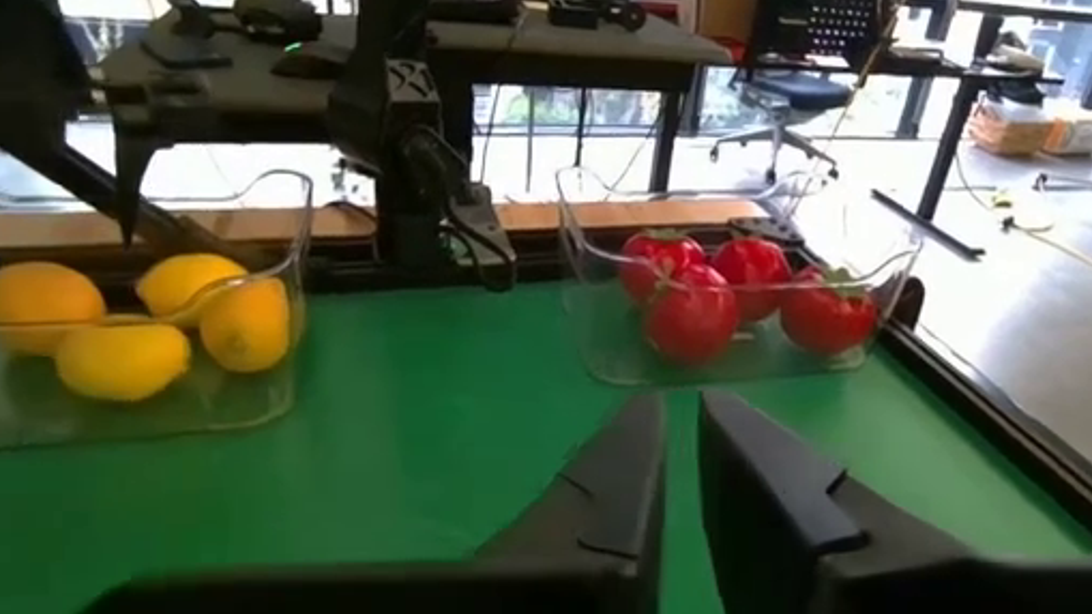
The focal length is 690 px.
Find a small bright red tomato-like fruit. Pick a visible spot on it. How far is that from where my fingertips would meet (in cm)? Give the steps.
Where the fingertips would meet: at (695, 412), depth ~ 10.9 cm
Small bright red tomato-like fruit: at (689, 310), depth ~ 48.6 cm
Forward = object depth - fingertip depth = 48.6 - 10.9 = 37.7 cm
Right of the fingertips ~ 3.3 cm
Down from the fingertips ~ -0.8 cm
Distance = sqrt(forward**2 + right**2 + down**2) = sqrt(37.7**2 + 3.3**2 + (-0.8)**2) = 37.9 cm
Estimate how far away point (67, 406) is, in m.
0.394
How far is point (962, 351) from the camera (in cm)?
237.1
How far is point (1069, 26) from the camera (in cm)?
463.9
